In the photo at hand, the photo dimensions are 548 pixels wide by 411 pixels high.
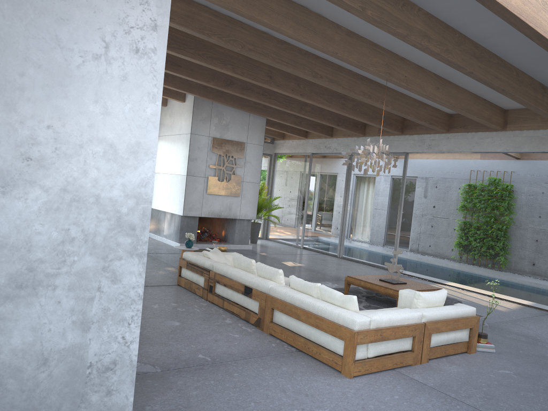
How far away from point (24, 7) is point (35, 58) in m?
0.18

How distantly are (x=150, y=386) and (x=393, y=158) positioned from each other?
875 centimetres

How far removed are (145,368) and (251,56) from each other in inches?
188

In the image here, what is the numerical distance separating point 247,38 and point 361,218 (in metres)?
6.22

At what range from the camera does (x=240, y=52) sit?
6920 mm

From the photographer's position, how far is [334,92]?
9.46 meters

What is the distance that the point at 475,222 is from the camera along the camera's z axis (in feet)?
44.4

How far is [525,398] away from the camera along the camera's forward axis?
4.14 meters

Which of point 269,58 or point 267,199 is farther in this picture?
point 267,199

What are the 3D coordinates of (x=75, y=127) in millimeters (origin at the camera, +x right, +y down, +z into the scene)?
(-783, -307, 1869)

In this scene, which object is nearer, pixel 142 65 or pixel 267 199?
pixel 142 65

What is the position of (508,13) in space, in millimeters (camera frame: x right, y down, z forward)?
(2215, -1811, 4480)

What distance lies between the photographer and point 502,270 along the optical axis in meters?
13.0

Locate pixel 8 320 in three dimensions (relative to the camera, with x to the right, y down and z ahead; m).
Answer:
(-1.00, 0.43, 1.79)

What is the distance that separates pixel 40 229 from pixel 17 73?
1.91 feet

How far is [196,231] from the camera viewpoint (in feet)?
37.4

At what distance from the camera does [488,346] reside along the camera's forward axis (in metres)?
5.40

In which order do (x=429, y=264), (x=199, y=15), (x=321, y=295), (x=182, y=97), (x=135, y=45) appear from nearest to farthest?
1. (x=135, y=45)
2. (x=321, y=295)
3. (x=199, y=15)
4. (x=182, y=97)
5. (x=429, y=264)

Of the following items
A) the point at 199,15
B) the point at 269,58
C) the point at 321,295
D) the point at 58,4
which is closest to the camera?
the point at 58,4

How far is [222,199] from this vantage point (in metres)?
11.6

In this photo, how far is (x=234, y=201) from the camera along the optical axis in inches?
464

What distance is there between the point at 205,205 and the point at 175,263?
252cm

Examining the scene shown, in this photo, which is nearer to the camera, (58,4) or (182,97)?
(58,4)
